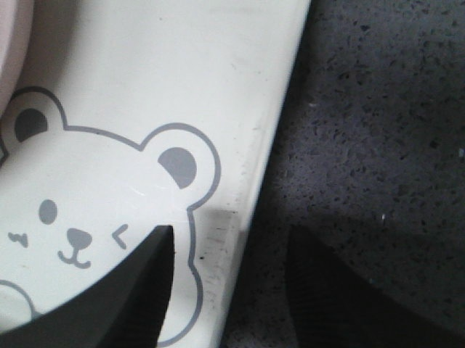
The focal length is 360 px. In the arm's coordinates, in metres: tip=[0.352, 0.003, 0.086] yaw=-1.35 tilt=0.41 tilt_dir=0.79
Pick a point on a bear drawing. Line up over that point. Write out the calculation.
Bear drawing: at (73, 210)
Where the gripper would land: (241, 239)
Offset right in the image: about -0.072 m
Offset up in the image: about 0.006 m
Image right, in the arm's axes = (cos(yaw), sin(yaw)) = (cos(-1.35), sin(-1.35)) = (0.219, -0.976)
Image up, in the arm's axes = (-sin(yaw), cos(yaw)) = (0.976, 0.219)
Move = offset right * image right + offset up * image up = -0.072 * (0.219, -0.976) + 0.006 * (0.976, 0.219) = (-0.010, 0.072) m
Goal = tip + move = (0.352, 0.003) + (-0.010, 0.072) = (0.342, 0.075) m
Distance to move = sqrt((-0.010)^2 + 0.072^2) = 0.073 m
Lined up before moving (within 0.02 m)? 0.073 >= 0.02, so no
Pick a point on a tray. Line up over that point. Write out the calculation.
Tray: at (182, 87)
Where the gripper would land: (241, 239)
Offset right in the image: about -0.025 m
Offset up in the image: about 0.058 m
Image right, in the arm's axes = (cos(yaw), sin(yaw)) = (cos(-1.35), sin(-1.35)) = (0.219, -0.976)
Image up, in the arm's axes = (-sin(yaw), cos(yaw)) = (0.976, 0.219)
Move = offset right * image right + offset up * image up = -0.025 * (0.219, -0.976) + 0.058 * (0.976, 0.219) = (0.051, 0.037) m
Goal = tip + move = (0.352, 0.003) + (0.051, 0.037) = (0.403, 0.040) m
Distance to move = sqrt(0.051^2 + 0.037^2) = 0.063 m
Lined up before moving (within 0.02 m)? 0.063 >= 0.02, so no
